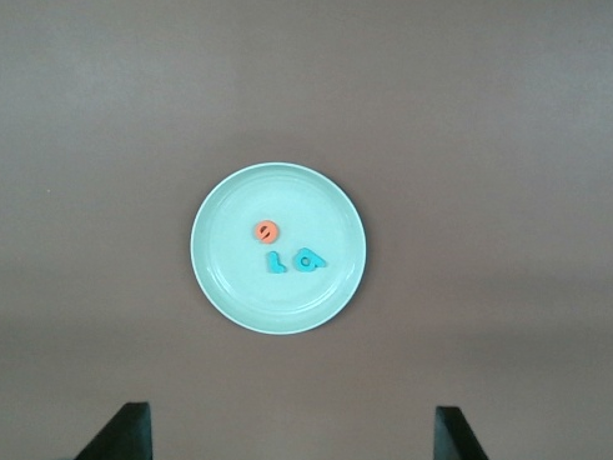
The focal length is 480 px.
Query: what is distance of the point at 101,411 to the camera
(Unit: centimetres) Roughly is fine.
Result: 62cm
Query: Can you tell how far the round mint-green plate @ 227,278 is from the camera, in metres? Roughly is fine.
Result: 0.57m
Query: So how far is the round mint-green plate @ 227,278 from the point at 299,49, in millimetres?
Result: 272mm
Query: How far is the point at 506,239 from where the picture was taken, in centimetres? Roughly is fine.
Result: 55cm
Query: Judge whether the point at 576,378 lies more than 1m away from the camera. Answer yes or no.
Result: no
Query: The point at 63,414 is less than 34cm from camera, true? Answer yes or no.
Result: no
